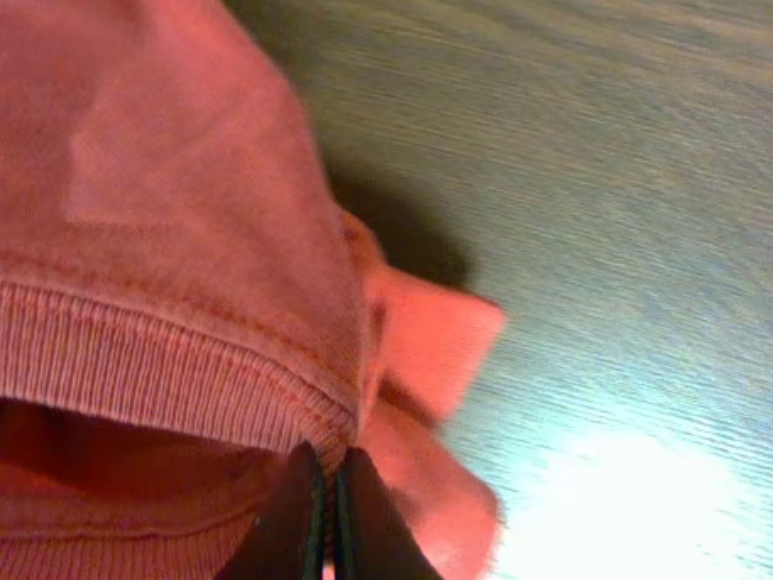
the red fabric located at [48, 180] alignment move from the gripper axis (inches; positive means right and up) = [-2.0, 1.8]
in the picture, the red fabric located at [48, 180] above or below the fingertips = above
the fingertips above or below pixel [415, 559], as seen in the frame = above
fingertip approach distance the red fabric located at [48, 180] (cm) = 2.8
